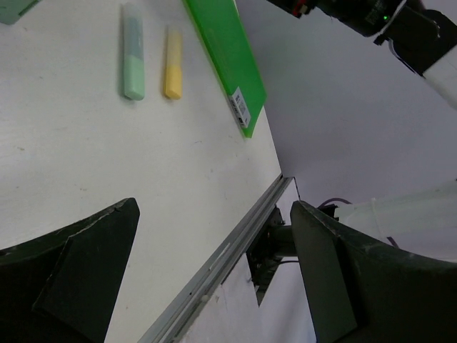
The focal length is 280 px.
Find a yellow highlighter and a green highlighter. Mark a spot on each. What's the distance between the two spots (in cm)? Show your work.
Yellow highlighter: at (173, 74), depth ≈ 36.3 cm
Green highlighter: at (133, 63), depth ≈ 30.2 cm
Offset across the image ≈ 3.4 cm
Depth offset = 36.3 - 30.2 = 6.1 cm
Distance = √(offset across the image² + depth offset²) = √(3.4² + 6.1²) = 7.0 cm
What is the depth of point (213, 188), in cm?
43.6
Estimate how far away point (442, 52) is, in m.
0.33
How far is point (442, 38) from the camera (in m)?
0.33
